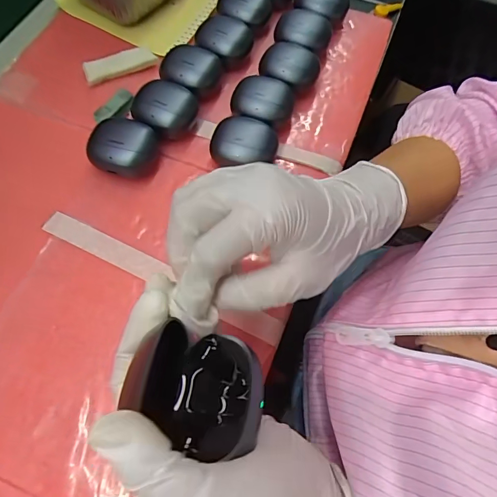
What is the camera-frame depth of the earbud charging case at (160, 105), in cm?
34.9
